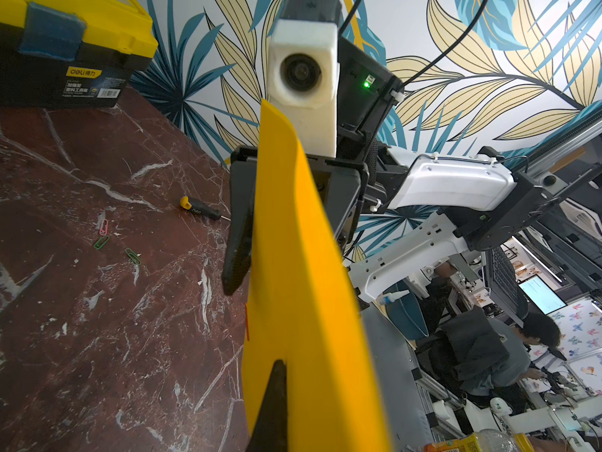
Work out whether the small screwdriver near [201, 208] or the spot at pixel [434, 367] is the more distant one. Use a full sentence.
When the small screwdriver near [201, 208] and the spot at pixel [434, 367] are compared by camera distance, the farther is the spot at pixel [434, 367].
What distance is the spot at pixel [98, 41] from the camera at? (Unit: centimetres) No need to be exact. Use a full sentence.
The spot at pixel [98, 41] appears at a camera distance of 34 cm.
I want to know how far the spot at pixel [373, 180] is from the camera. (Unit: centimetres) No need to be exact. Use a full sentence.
The spot at pixel [373, 180] sits 27 cm from the camera.
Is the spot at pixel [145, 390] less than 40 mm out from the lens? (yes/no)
no
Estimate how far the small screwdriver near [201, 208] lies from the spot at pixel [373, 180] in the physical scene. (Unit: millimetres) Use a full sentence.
The spot at pixel [373, 180] and the small screwdriver near [201, 208] sit about 351 mm from each other.
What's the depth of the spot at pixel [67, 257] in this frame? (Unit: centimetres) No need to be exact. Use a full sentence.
The spot at pixel [67, 257] appears at a camera distance of 29 cm.
